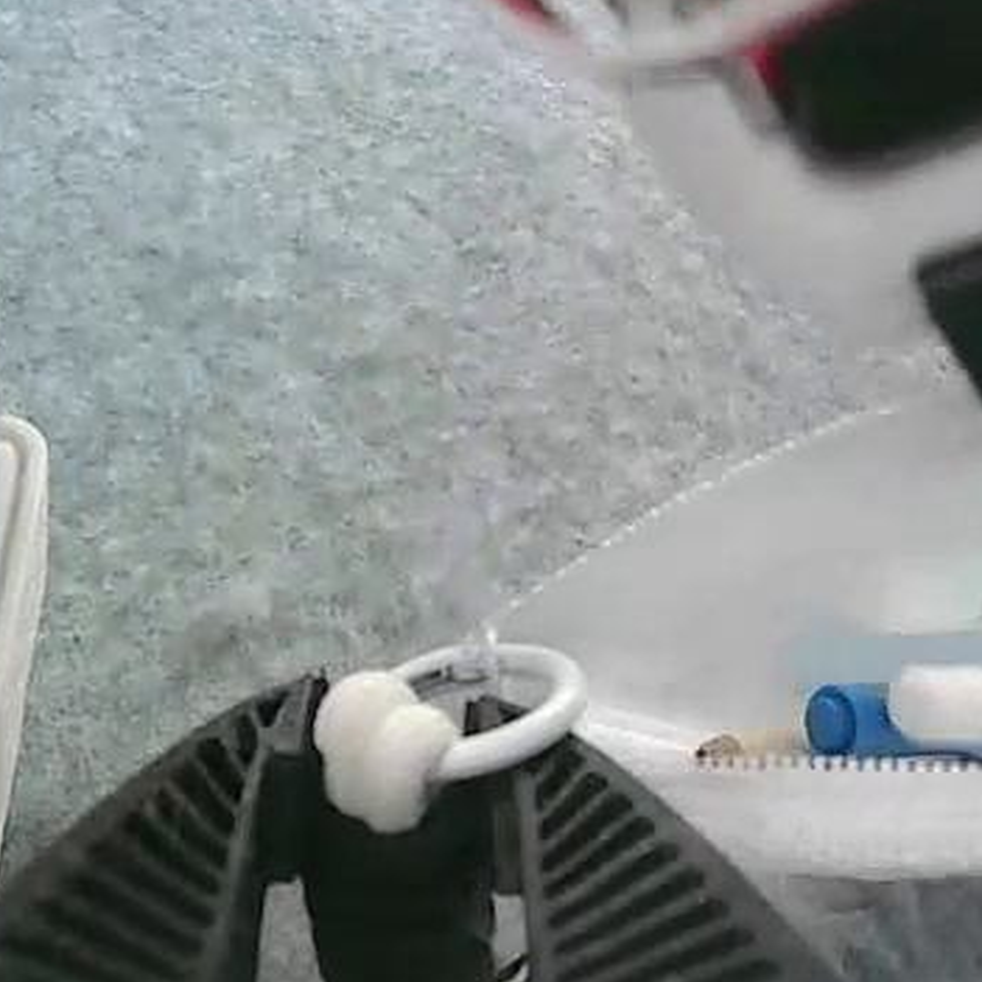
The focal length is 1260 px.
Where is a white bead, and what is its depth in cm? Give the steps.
Location: (384, 751)
Edges: (345, 813), (408, 685)
Size in the image = sqrt((408 - 345)^2 + (813 - 685)^2) = 143 px
True size ≈ 1.3 cm
Depth = focal length * true size / size in the image = 1260 * 1.3 / 143 = 11.5 cm
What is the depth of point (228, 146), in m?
0.407
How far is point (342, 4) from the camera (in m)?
0.482
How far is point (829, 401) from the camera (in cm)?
40.4
